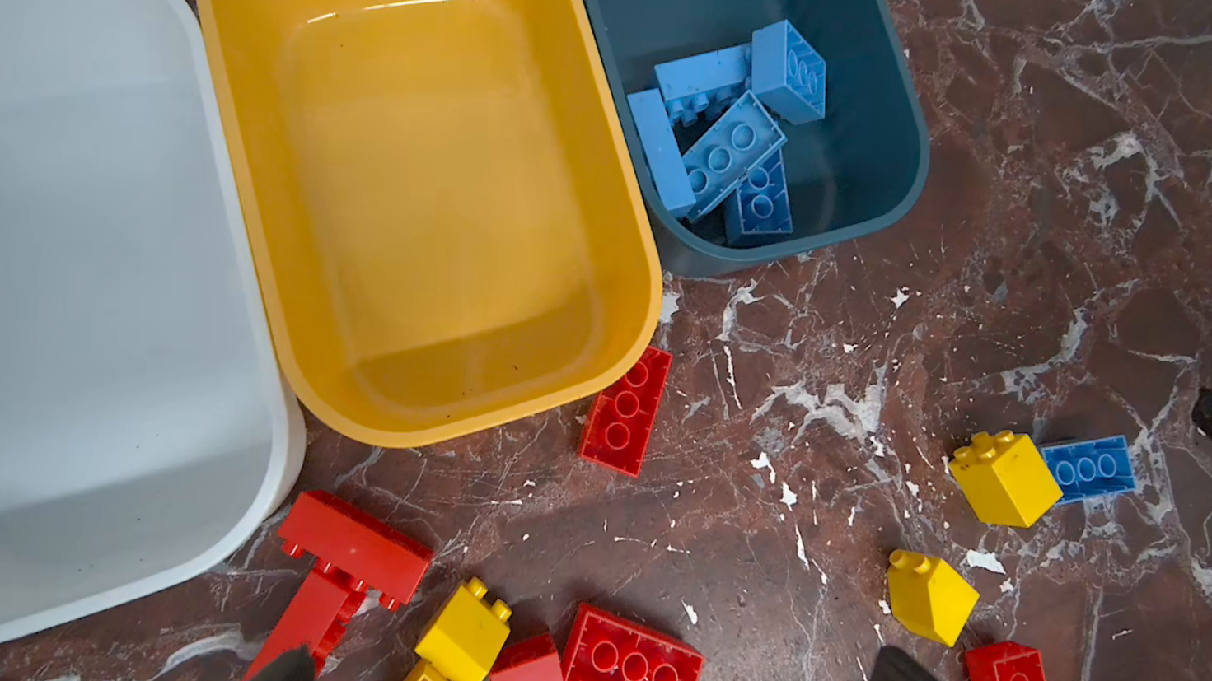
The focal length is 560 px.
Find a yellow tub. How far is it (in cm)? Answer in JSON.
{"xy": [436, 217], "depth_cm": 30.0}
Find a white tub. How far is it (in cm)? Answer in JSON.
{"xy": [18, 260], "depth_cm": 26.1}
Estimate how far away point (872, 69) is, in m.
0.311
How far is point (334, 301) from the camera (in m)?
0.281
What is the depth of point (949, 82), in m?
0.387
